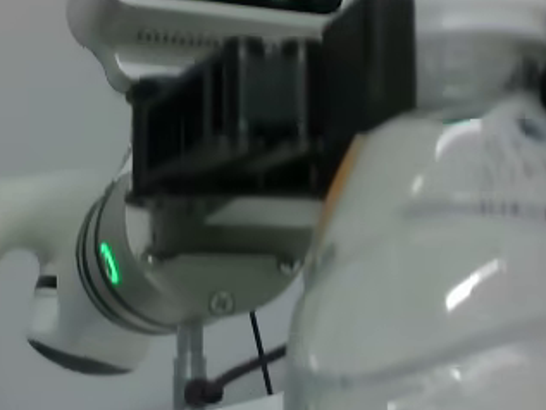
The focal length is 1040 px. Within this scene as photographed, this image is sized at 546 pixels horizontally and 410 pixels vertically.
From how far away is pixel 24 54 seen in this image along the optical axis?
68.2 centimetres

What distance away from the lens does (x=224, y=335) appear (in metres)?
0.778

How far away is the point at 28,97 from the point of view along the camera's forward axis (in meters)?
0.688

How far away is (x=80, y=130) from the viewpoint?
2.300 ft

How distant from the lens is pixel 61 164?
27.69 inches

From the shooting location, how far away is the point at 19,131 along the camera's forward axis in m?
0.693

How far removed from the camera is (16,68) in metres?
0.683

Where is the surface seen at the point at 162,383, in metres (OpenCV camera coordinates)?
(-0.081, 0.132, 0.762)

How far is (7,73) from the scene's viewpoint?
68.2cm

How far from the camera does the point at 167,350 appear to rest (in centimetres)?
76.0

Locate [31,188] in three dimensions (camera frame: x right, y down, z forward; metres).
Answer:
(-0.097, -0.007, 0.415)
